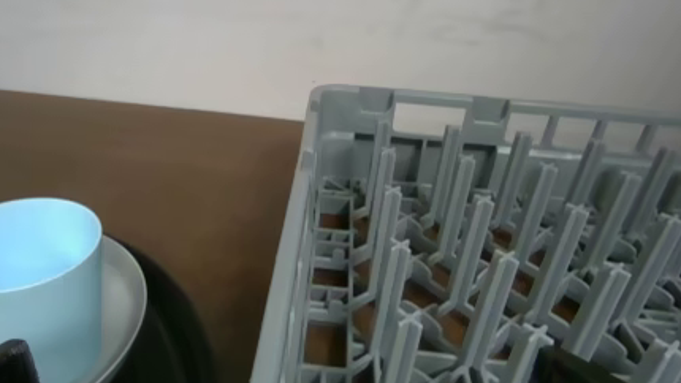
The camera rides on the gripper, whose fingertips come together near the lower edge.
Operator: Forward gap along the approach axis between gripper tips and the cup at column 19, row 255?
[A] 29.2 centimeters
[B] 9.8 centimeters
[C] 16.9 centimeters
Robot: [C]
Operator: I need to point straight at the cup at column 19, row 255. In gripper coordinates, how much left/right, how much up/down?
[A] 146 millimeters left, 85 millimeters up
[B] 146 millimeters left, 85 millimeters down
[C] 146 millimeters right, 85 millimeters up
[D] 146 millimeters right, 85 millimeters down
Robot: [B]
